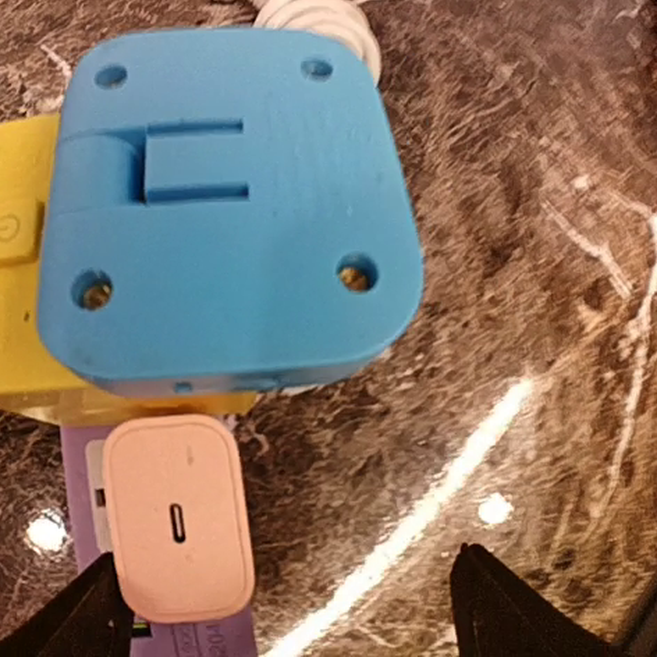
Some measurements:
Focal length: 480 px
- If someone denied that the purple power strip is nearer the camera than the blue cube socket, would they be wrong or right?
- right
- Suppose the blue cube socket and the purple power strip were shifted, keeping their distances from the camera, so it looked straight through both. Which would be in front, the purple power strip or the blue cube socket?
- the blue cube socket
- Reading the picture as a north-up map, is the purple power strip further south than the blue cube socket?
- yes
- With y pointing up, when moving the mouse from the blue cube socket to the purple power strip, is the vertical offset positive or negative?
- negative
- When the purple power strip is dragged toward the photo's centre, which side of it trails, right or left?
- left
